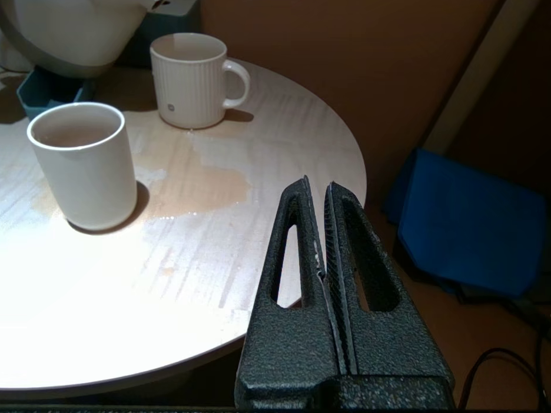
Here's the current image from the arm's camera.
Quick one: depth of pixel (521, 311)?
From the viewpoint of this photo, pixel (521, 311) is 67.4 centimetres away.
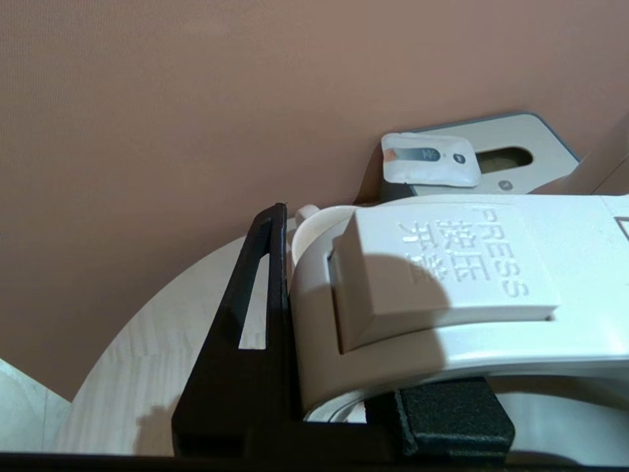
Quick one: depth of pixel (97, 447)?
From the viewpoint of this photo, pixel (97, 447) is 35.3 centimetres away.
